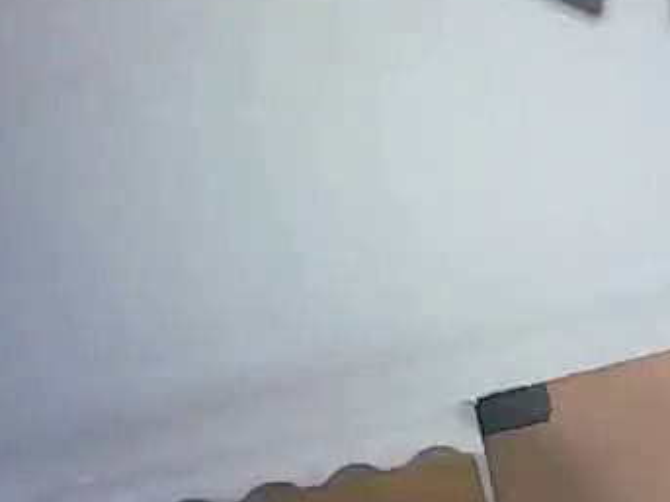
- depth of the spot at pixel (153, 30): 19 centimetres
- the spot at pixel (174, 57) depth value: 19 centimetres
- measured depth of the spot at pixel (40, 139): 20 centimetres
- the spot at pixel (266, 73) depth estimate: 19 centimetres
